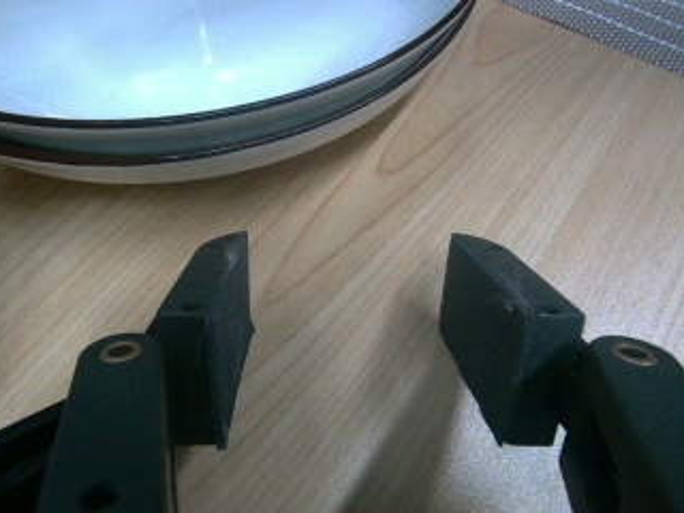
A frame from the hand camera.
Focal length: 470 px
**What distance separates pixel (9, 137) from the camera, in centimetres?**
8.6 centimetres

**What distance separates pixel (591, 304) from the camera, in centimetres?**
11.6 centimetres

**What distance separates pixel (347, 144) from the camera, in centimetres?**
13.7 centimetres

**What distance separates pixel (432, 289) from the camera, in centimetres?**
11.5 centimetres

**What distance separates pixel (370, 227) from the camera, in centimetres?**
12.3 centimetres

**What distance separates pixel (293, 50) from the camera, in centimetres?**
14.4 centimetres

